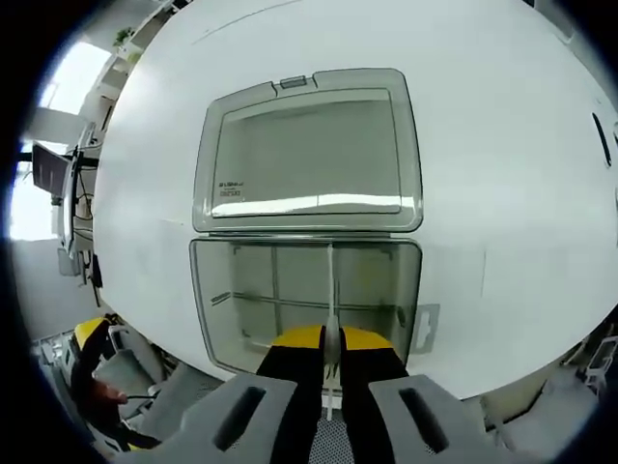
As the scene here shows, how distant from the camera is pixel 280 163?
5.47 inches

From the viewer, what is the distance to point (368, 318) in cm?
15.6

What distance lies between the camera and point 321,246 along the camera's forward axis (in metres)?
0.160

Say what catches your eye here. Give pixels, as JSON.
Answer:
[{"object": "clear plastic box", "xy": [304, 300]}, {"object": "thin clear divider", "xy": [331, 290]}]

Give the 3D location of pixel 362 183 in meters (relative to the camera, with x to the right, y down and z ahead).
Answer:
(0.024, -0.034, 0.130)

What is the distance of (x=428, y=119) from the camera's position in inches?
5.49

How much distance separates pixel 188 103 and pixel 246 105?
15.2cm

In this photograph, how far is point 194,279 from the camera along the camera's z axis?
13.5 centimetres

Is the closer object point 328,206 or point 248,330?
point 328,206

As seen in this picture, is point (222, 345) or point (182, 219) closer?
point (222, 345)

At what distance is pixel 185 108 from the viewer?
7.43 inches

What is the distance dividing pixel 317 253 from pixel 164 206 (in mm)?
209

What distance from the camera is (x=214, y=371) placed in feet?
0.648

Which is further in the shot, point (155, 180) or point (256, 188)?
point (155, 180)

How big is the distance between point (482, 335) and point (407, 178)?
0.169 m

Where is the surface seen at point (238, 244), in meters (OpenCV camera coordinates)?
(-0.079, 0.008, 0.175)

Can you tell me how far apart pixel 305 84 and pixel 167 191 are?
0.682 ft

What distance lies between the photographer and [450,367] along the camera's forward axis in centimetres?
14.3
